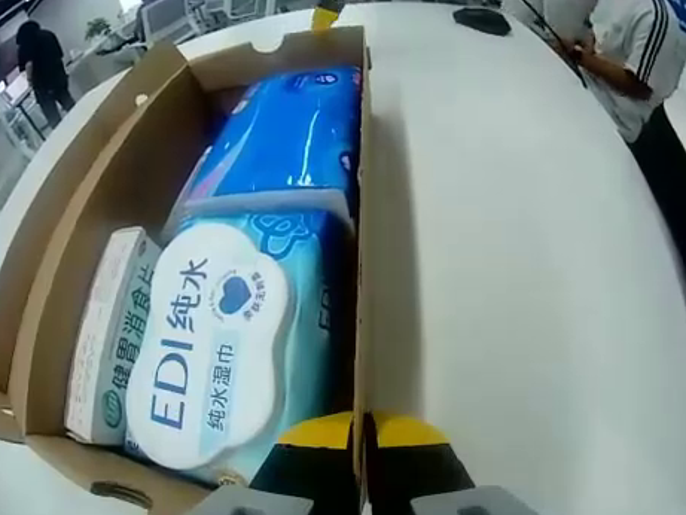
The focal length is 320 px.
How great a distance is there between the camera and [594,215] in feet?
0.62

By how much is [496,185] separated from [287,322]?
0.18 metres

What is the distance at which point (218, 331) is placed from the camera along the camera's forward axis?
115 millimetres

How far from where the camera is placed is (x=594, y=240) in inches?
7.01

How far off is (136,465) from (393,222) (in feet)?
0.67

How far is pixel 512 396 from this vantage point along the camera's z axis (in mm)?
140

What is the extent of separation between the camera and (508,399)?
140mm

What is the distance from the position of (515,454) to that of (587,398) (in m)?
0.06

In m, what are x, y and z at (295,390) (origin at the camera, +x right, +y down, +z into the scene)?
(-0.018, 0.050, 0.110)

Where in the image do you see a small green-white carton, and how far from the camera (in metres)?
[107, 346], 0.117 metres

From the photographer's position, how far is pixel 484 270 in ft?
0.59

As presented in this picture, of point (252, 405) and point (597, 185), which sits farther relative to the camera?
point (597, 185)

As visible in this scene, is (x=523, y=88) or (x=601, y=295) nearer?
(x=601, y=295)

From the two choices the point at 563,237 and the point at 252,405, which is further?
the point at 563,237

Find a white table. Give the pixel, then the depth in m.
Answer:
(531,286), 0.170 m

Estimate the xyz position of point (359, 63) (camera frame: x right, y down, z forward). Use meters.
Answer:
(0.011, -0.153, 0.213)

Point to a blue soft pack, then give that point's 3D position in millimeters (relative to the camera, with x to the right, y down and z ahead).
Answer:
[286,130], at (-34, -75, 174)

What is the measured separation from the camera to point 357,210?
158mm

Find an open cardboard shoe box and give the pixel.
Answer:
[55,256]

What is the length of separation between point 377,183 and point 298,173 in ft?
0.28

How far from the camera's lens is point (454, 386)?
0.488ft
